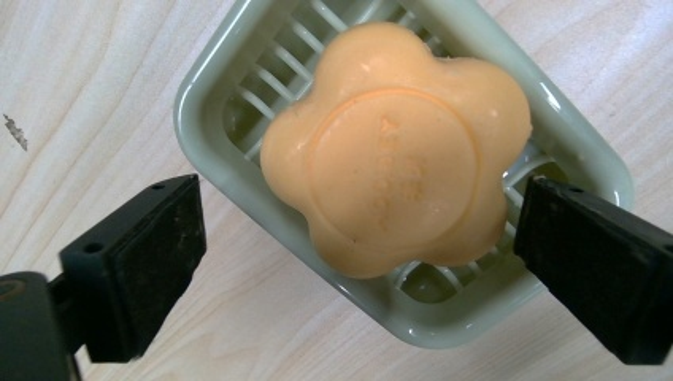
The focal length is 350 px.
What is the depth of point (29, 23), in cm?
13.1
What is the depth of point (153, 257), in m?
0.073
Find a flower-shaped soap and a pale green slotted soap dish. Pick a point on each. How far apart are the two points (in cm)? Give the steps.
Flower-shaped soap: pixel (391, 150), depth: about 7.0 cm
Pale green slotted soap dish: pixel (435, 305), depth: about 12.2 cm
Difference in the image plane: about 5.4 cm
Depth difference = 12.2 - 7.0 = 5.2 cm
Total distance = sqrt(difference in the image plane^2 + depth difference^2) = sqrt(5.4^2 + 5.2^2) = 7.5 cm
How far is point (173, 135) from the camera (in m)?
0.139
